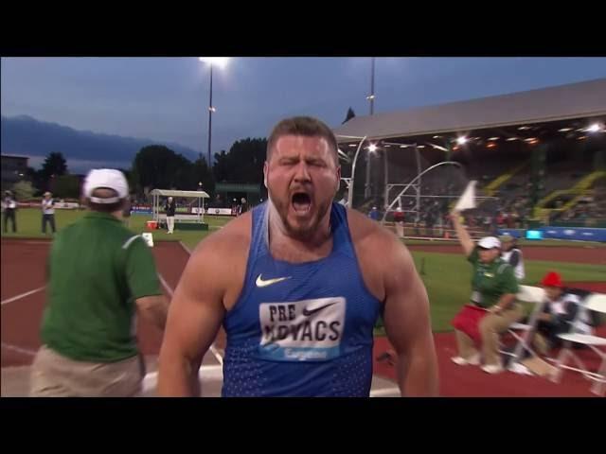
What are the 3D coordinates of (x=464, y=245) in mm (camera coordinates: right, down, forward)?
(2242, 256, 6004)

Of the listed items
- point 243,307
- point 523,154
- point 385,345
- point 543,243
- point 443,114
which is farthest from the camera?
point 523,154

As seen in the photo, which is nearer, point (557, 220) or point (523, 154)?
point (557, 220)

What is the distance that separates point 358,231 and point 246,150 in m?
2.31

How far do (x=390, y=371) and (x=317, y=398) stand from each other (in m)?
3.28

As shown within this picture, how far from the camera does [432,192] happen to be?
14.3 meters

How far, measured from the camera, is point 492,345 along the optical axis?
17.1 feet

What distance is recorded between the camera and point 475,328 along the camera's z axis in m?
5.40

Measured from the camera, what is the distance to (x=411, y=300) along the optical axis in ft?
4.49

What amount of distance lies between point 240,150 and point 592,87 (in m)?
4.71

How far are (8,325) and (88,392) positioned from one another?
4.22 feet

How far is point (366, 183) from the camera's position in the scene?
6.24m

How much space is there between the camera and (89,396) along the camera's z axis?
203cm

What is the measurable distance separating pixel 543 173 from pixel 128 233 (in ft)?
70.6

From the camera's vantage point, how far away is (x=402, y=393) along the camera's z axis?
1.52 m

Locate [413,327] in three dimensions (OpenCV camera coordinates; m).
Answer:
(0.35, 0.32, 1.39)

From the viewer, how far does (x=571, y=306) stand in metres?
5.49

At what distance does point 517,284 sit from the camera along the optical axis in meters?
5.35

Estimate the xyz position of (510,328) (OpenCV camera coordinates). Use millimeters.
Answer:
(2674, 1309, 5562)

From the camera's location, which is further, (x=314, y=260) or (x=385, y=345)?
(x=385, y=345)

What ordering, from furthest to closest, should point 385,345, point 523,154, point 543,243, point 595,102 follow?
point 523,154, point 543,243, point 595,102, point 385,345

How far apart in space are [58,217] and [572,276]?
39.9 feet

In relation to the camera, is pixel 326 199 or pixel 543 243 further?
pixel 543 243
